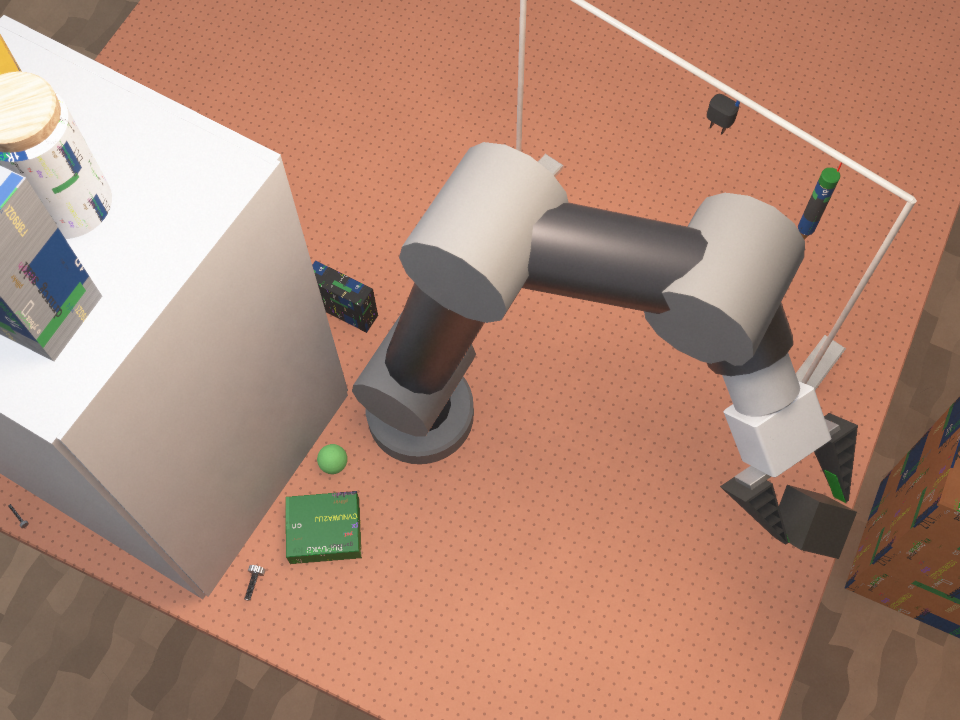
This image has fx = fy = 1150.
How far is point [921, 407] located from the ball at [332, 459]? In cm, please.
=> 147 centimeters
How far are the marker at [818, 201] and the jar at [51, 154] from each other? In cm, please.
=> 67 centimeters
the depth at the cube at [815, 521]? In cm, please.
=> 102 centimeters
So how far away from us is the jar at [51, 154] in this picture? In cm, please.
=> 83 centimeters
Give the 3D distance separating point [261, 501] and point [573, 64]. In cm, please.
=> 75 centimeters
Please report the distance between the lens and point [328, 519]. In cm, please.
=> 130 centimeters
